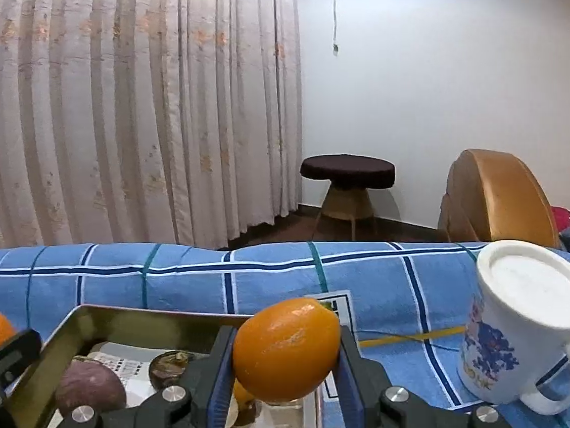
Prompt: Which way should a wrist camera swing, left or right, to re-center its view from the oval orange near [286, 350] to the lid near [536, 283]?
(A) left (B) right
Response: B

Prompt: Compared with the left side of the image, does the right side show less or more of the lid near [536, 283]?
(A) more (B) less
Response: A

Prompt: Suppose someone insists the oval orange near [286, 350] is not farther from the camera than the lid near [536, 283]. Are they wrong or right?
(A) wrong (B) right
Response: B

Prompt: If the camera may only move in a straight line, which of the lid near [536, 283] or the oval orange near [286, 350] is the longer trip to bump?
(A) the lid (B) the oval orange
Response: A

